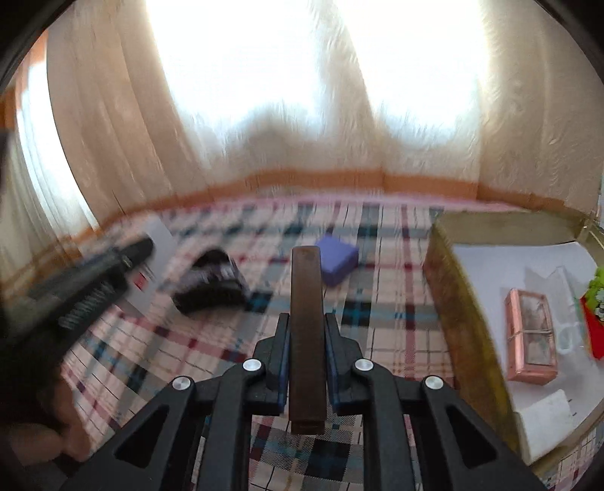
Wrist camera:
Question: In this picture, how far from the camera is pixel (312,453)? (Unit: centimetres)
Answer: 10.0 cm

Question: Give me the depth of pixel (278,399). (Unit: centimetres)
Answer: 6.6 cm

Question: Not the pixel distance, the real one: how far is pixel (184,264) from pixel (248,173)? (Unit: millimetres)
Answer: 180 mm

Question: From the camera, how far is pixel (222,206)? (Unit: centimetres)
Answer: 35.3 cm

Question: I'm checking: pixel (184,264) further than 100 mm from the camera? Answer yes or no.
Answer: Yes

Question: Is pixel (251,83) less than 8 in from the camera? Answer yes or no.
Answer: No

